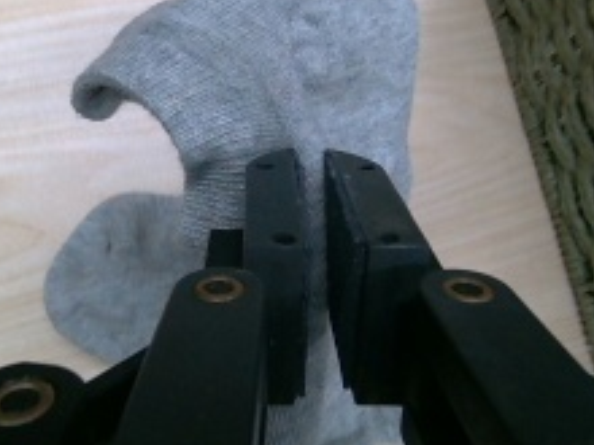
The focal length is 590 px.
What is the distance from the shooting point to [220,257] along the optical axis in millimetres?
91

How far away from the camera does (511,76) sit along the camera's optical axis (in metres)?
0.230

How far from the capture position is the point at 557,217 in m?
0.222

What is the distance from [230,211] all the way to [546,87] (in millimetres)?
154

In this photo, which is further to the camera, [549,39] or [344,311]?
[549,39]

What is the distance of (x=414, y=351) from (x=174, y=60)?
59 mm

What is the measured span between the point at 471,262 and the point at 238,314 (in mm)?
166

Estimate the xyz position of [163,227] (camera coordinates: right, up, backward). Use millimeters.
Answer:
(-46, -2, -200)

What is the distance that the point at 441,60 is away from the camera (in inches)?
9.02

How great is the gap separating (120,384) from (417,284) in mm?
42

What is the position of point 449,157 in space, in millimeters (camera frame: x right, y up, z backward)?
(58, 25, -224)

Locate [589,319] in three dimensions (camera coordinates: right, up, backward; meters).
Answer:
(0.105, -0.035, -0.217)

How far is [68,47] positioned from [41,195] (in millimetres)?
56

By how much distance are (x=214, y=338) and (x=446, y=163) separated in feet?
0.573

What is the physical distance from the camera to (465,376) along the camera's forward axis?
2.53 inches

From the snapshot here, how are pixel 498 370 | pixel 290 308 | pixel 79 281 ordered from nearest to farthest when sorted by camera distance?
pixel 498 370 → pixel 290 308 → pixel 79 281

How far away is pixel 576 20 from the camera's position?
19.0 cm

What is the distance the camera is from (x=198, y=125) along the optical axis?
0.322 feet

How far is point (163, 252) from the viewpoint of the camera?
199 millimetres

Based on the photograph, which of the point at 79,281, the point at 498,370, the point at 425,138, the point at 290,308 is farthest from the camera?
the point at 425,138

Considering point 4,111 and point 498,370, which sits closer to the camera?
point 498,370

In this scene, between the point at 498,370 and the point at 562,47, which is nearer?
the point at 498,370

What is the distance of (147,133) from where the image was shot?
0.210m
